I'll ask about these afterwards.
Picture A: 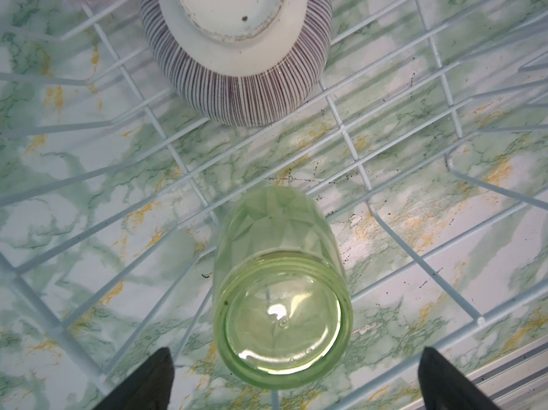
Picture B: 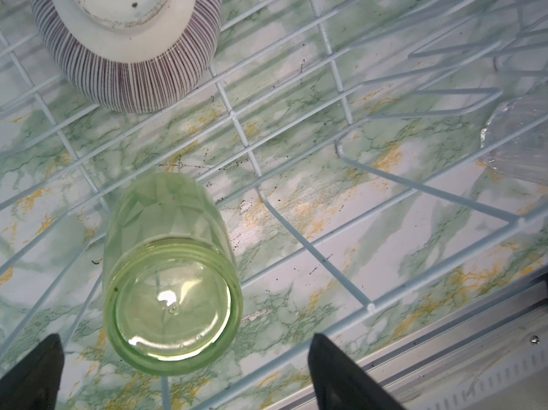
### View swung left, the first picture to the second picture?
no

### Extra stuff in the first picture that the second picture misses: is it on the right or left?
left

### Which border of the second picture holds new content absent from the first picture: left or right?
right

